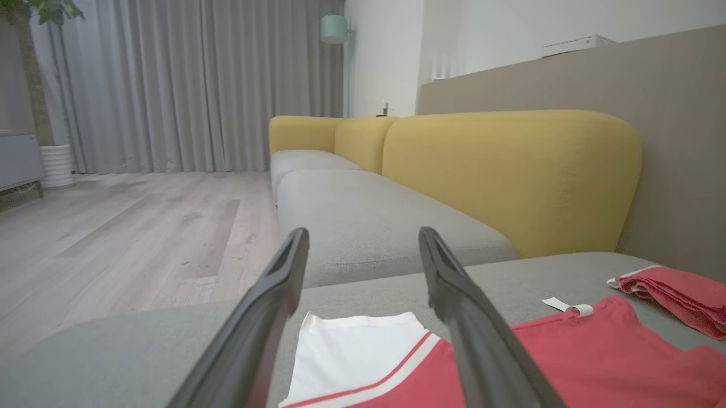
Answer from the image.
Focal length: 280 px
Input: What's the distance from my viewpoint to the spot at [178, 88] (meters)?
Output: Approx. 2.95 meters.
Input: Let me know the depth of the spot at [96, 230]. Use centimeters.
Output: Approx. 148 centimeters.
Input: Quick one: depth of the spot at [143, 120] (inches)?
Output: Approx. 115 inches.
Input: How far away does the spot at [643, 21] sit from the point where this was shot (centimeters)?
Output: Approx. 90 centimeters.
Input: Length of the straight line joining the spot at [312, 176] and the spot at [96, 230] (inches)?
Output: Approx. 50 inches.
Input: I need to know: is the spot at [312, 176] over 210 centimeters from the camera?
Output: No.
